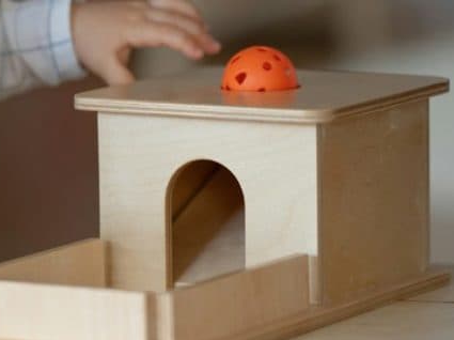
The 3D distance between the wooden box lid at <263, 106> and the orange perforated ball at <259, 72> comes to 6 centimetres.
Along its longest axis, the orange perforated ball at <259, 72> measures 4 centimetres.
